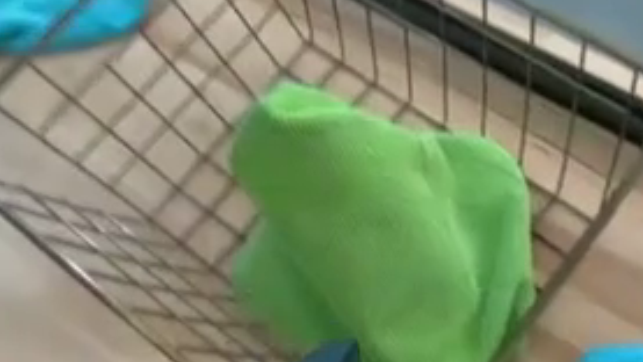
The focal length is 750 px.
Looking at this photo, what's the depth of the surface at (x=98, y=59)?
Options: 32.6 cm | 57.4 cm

57.4 cm

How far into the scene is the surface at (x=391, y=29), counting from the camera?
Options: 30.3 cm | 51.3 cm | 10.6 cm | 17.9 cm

51.3 cm

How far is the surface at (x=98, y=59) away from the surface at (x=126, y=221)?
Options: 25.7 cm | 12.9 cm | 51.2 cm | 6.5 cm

12.9 cm

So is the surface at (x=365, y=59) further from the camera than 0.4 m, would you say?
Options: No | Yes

Yes

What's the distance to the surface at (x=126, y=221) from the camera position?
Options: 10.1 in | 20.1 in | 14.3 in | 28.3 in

20.1 in

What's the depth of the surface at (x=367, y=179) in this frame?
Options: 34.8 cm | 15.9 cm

34.8 cm

